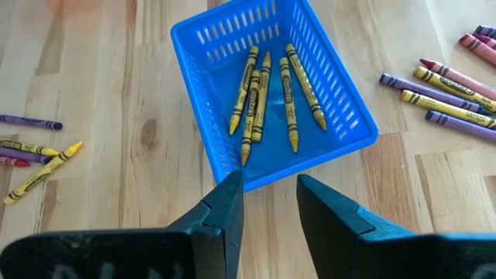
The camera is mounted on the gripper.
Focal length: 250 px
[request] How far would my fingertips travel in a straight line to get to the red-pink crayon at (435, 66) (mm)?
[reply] 207 millimeters
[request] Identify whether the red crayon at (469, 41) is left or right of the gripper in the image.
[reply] right
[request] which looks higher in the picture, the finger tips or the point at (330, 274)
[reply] the finger tips
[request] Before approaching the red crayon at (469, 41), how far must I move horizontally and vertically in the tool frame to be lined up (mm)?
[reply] right by 184 millimeters and up by 60 millimeters
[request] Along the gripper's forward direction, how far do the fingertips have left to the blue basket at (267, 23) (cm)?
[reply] 16.3 centimeters
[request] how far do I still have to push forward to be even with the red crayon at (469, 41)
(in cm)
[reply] 14.5 centimeters
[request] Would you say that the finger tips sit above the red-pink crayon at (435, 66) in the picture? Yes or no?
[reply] no
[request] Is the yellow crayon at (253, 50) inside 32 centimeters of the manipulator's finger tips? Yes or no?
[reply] yes
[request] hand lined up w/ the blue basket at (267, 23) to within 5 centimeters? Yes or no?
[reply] no
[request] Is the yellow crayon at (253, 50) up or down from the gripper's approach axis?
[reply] up
